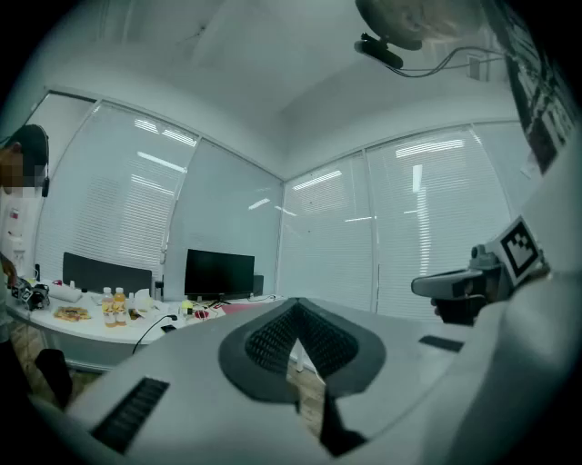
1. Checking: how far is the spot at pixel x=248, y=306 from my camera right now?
Around 112.4 centimetres.
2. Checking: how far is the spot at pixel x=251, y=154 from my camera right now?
Around 162.8 centimetres.
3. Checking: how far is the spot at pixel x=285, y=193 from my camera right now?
Around 196.9 centimetres.
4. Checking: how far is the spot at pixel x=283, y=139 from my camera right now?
Around 212.1 centimetres.
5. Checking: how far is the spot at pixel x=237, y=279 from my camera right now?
Around 117.6 centimetres.
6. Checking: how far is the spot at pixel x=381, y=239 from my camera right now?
Around 104.5 centimetres.
